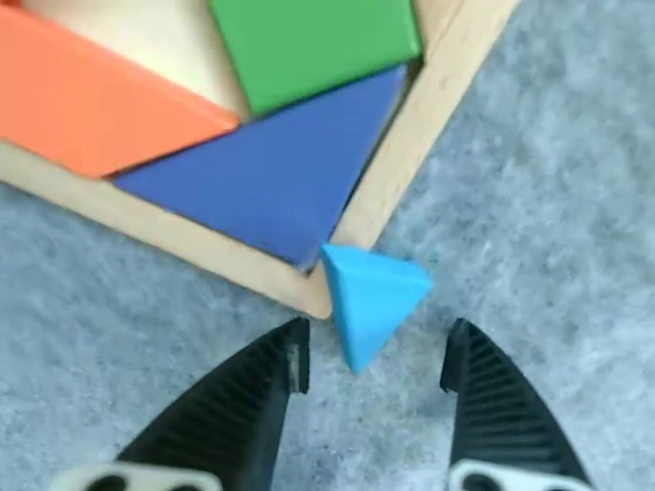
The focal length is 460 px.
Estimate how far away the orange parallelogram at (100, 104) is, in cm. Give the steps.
Physical size ≈ 2.6 cm
Opposite edges: (70, 169), (122, 58)
Size in pixels = √((122 - 70)² + (169 - 58)²) = 123 px
Distance = focal length · physical size / size in pixels = 460 · 2.6 / 123 = 9.7 cm
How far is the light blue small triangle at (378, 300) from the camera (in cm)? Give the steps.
Physical size ≈ 2.3 cm
Opposite edges: (334, 310), (429, 289)
Size in pixels = √((429 - 334)² + (310 - 289)²) = 97 px
Distance = focal length · physical size / size in pixels = 460 · 2.3 / 97 = 10.9 cm
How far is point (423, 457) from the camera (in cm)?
14.3
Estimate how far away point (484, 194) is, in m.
0.107
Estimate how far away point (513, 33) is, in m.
0.093
